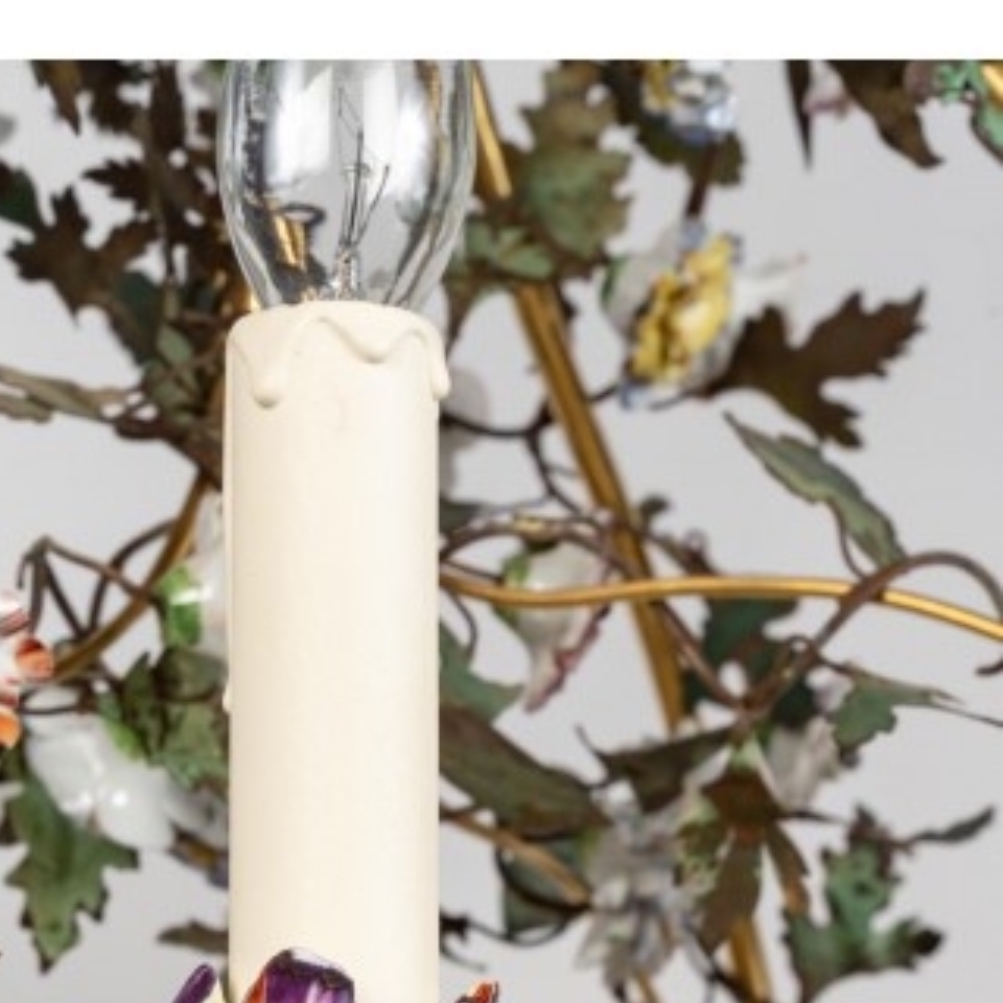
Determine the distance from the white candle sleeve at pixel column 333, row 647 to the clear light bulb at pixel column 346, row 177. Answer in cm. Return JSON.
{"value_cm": 7.0}
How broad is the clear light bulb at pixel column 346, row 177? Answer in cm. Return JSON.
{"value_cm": 3.4}
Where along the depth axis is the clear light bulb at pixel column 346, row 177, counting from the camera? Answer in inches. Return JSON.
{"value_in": 23.7}
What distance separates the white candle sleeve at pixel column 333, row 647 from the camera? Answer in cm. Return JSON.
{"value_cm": 57.3}
